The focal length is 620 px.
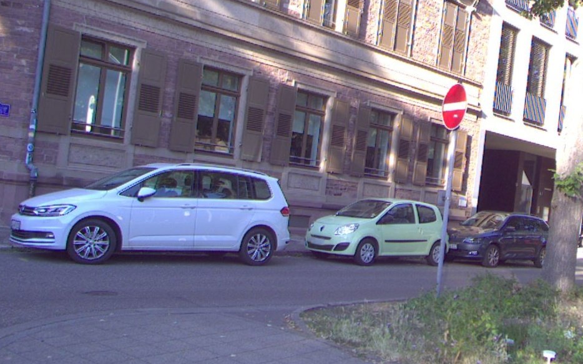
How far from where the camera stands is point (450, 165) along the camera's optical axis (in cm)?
2015

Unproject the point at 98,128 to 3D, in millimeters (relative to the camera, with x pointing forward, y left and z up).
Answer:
(13745, 3927, 1078)

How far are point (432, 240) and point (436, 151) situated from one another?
21.1ft

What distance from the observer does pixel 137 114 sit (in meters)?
14.0

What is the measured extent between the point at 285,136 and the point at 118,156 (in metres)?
4.21

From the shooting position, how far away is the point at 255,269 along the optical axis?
10950 millimetres

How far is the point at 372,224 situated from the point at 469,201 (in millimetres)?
8960

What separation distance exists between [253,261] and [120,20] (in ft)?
19.6

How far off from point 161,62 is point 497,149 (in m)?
18.0

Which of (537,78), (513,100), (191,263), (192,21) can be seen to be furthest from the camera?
(537,78)

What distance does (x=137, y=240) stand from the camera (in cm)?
1006

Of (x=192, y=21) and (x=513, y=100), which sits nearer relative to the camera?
(x=192, y=21)

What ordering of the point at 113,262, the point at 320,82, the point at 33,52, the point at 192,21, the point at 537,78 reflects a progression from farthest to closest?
the point at 537,78
the point at 320,82
the point at 192,21
the point at 33,52
the point at 113,262

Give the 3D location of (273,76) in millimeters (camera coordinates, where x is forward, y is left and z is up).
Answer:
(15974, 412, 2588)

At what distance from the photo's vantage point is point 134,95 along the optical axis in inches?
552

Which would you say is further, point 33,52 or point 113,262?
point 33,52

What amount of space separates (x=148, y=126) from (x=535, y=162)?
2026 cm

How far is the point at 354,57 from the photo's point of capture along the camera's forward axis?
17457mm

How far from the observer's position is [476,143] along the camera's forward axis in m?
20.9

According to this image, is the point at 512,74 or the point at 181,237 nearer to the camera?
the point at 181,237

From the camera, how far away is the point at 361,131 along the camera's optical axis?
1760 cm

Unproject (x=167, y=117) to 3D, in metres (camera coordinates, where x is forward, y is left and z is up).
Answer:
(14.47, 2.69, 1.38)

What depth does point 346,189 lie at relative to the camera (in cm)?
1762
